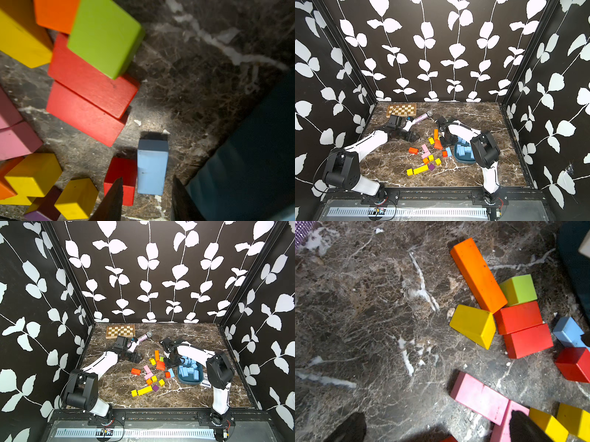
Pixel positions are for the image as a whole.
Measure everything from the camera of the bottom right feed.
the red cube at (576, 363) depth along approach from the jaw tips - 10 centimetres.
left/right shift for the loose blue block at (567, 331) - Right 18 centimetres.
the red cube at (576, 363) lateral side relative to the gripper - Right.
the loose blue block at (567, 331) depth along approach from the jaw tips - 14 centimetres.
